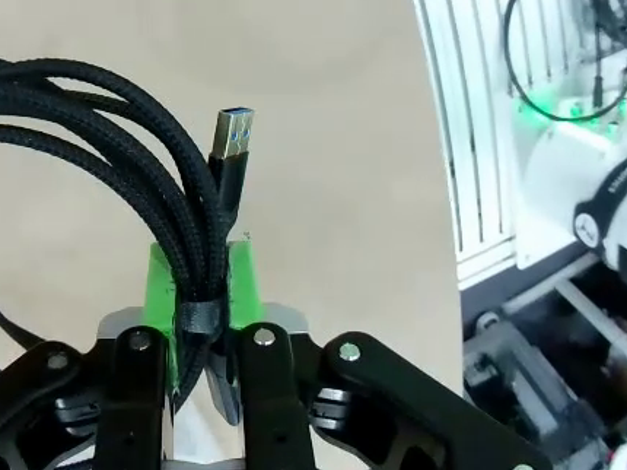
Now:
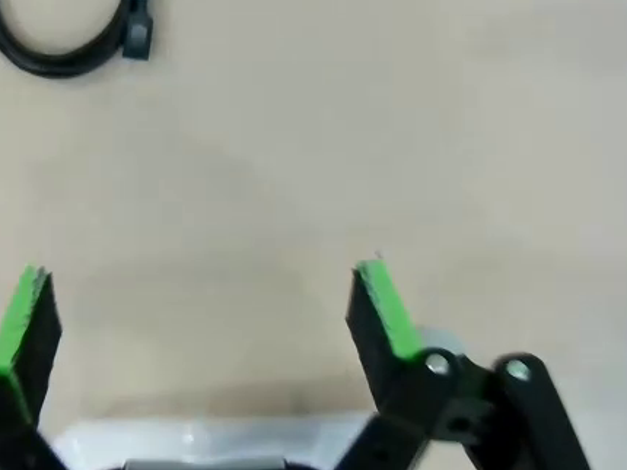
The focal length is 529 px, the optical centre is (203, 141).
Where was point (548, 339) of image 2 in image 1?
[331, 307]
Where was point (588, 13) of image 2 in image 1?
[346, 5]
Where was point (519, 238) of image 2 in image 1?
[284, 226]
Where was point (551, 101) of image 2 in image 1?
[305, 97]
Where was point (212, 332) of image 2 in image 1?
[9, 339]
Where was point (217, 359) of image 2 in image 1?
hidden
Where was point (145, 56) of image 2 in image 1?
out of view
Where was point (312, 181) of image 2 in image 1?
[68, 198]
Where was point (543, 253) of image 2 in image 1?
[311, 235]
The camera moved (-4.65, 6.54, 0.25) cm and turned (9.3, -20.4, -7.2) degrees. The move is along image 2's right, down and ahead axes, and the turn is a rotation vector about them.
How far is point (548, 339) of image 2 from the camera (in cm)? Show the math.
In image 1: (331, 307)
Lens distortion: too large to triangulate
Depth by eye ≈ 31.6 cm
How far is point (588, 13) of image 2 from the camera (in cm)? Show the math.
In image 1: (346, 5)
Lens distortion: too large to triangulate
Depth by eye ≈ 27.4 cm
